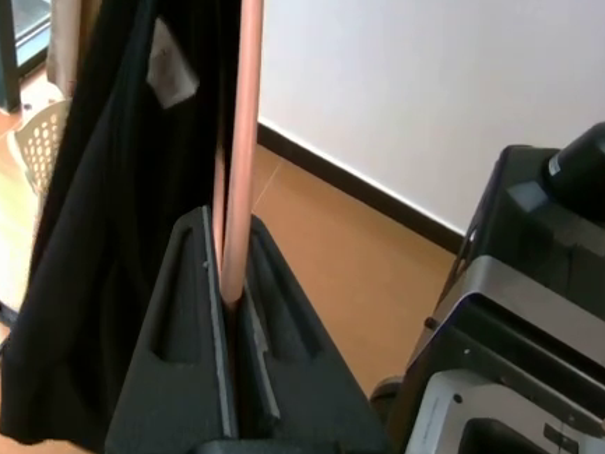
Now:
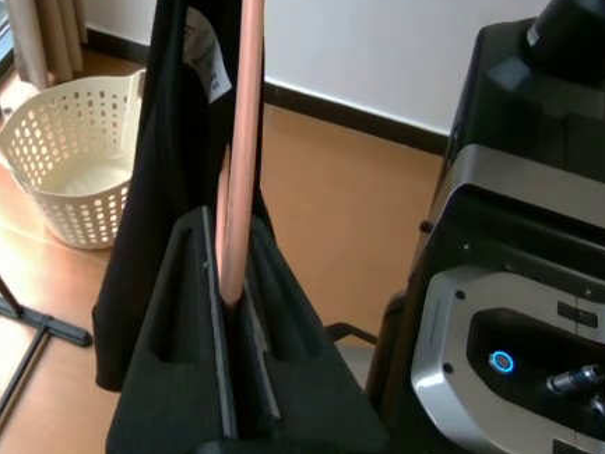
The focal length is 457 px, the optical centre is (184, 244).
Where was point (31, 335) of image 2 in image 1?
[3, 334]
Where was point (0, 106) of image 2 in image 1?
[21, 101]
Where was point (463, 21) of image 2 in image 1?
[476, 122]
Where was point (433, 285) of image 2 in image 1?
[433, 383]
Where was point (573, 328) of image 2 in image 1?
[556, 453]
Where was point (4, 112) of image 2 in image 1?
[24, 107]
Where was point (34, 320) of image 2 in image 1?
[9, 319]
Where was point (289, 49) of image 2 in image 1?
[311, 110]
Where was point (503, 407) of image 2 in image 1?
out of view
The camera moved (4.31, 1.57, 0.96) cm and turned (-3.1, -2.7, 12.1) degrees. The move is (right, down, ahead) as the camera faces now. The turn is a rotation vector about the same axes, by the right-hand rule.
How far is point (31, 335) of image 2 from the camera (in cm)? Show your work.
Same point in image 1: (3, 334)
Lens distortion: small
Without the rotation = (3, 334) rotated by (3.1, 2.7, -12.1) degrees = (49, 340)
Disparity in x = 49 − 31 = 18 px
Pixels from centre = 49 − 184 = -135 px
Depth = (focal length × move right − pixels from centre × move ahead) ÷ disparity = (457 × 4.31 − (-135) × 0.96) ÷ 18 = (1969.67 − (-129.6)) ÷ 18 = 2099.27 ÷ 18 = 116.6 cm
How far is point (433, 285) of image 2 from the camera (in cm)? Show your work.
Same point in image 1: (433, 383)
Lens distortion: small
Without the rotation = (433, 383) rotated by (3.1, 2.7, -12.1) degrees = (480, 302)
Disparity in x = 480 − 433 = 47 px
Pixels from centre = 480 − 184 = 296 px
Depth = (focal length × move right − pixels from centre × move ahead) ÷ disparity = (457 × 4.31 − 296 × 0.96) ÷ 47 = (1969.67 − 284.16) ÷ 47 = 1685.51 ÷ 47 = 35.9 cm
